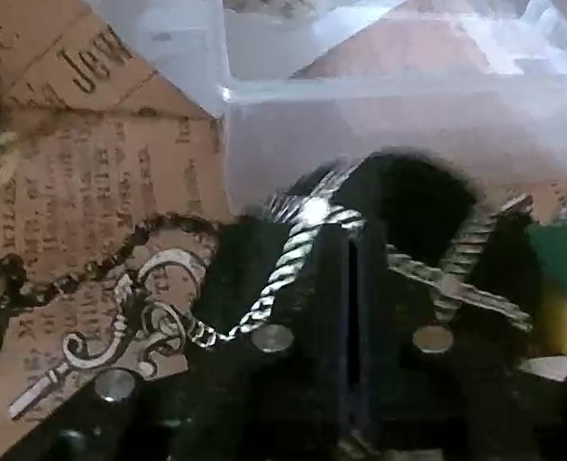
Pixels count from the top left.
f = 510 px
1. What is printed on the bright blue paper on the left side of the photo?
The paper isn't blue but brown, and it has dark newspaper-style lettering printed on it.
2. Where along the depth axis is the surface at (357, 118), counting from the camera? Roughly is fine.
Close to 6 inches.
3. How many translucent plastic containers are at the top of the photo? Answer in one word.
One
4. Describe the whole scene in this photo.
A dark gripper reaches in from the bottom of the view, near black material with a silvery rope-like chain over it. Brown paper with newspaper-style print covers the surface, and an ornate silver-coloured piece and a dark beaded strand lie on the left. A translucent plastic container sits at the top.
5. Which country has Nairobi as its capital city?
Kenya
